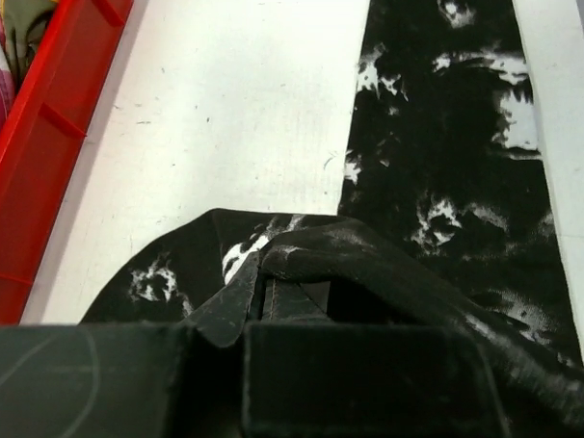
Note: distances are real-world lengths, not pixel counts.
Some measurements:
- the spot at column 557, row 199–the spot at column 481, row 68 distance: 0.108 m
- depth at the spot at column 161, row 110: 0.361 m
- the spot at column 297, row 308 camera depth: 0.090 m
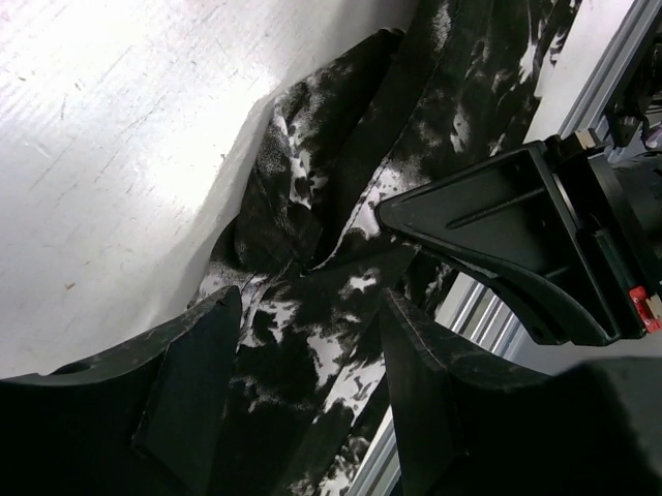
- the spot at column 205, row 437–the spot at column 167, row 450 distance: 0.027 m
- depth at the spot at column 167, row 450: 0.084 m
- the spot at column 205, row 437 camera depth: 0.109 m
